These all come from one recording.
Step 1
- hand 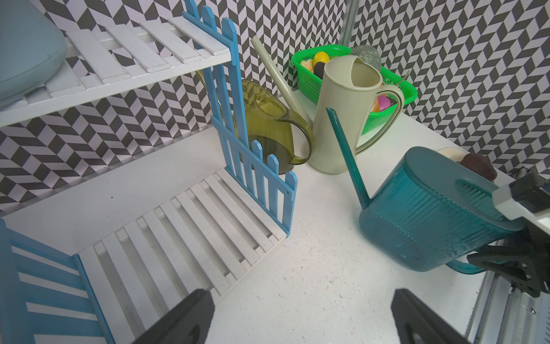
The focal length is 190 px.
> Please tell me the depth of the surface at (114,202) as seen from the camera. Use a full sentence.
In this image, the depth of the surface at (114,202) is roughly 39.4 centimeters.
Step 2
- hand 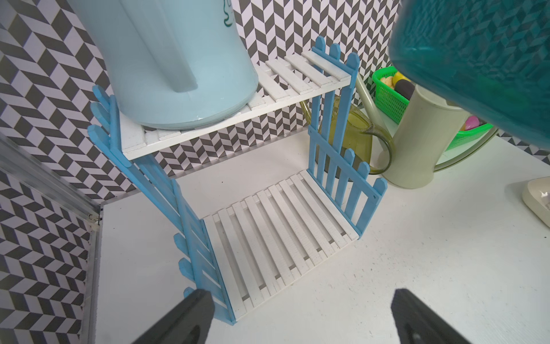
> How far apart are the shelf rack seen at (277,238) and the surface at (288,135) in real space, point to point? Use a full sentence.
The surface at (288,135) lies at a distance from the shelf rack seen at (277,238) of about 34.7 centimeters.
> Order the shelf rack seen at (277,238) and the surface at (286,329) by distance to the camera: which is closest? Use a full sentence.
Looking at the shelf rack seen at (277,238) and the surface at (286,329), what sits nearer the lens is the surface at (286,329).
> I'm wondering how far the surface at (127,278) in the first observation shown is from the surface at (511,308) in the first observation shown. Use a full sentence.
The segment joining the surface at (511,308) in the first observation shown and the surface at (127,278) in the first observation shown has a length of 67.4 centimeters.
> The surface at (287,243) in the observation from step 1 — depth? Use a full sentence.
The distance between the camera and the surface at (287,243) in the observation from step 1 comes out to 38.1 centimeters.
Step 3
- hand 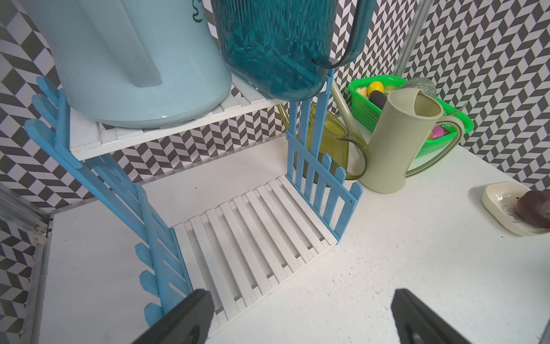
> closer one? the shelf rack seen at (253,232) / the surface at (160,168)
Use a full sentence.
From the camera's viewpoint, the closer of the shelf rack seen at (253,232) and the surface at (160,168) is the shelf rack seen at (253,232).
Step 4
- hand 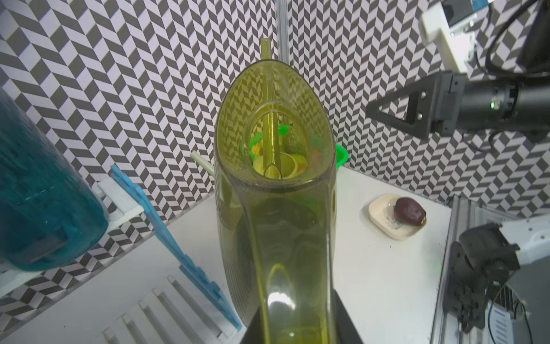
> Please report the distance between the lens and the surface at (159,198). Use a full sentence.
The distance from the camera to the surface at (159,198) is 59.5 centimeters.
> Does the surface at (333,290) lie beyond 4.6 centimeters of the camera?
Yes
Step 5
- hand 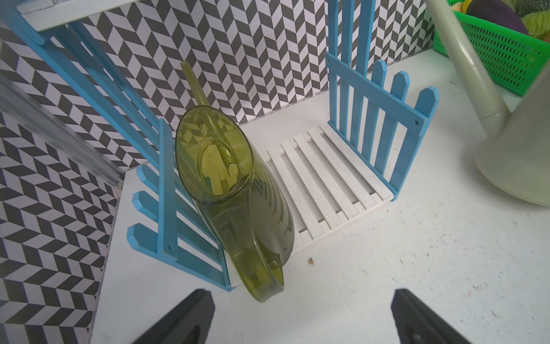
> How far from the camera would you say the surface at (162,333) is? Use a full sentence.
The distance between the camera and the surface at (162,333) comes out to 6.1 centimeters.
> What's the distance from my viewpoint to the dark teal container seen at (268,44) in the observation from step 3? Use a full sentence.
The estimated depth of the dark teal container seen at (268,44) in the observation from step 3 from the camera is 18.1 centimeters.
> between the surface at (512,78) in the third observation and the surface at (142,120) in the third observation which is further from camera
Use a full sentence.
Comparing the surface at (512,78) in the third observation with the surface at (142,120) in the third observation, the object at greater depth is the surface at (512,78) in the third observation.
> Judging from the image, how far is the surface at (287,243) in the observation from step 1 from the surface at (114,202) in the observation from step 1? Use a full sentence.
The 3D distance between the surface at (287,243) in the observation from step 1 and the surface at (114,202) in the observation from step 1 comes to 36.5 centimeters.
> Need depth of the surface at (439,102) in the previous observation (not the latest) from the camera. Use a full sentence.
The estimated depth of the surface at (439,102) in the previous observation (not the latest) from the camera is 23.1 centimeters.
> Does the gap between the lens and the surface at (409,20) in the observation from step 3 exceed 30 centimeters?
Yes
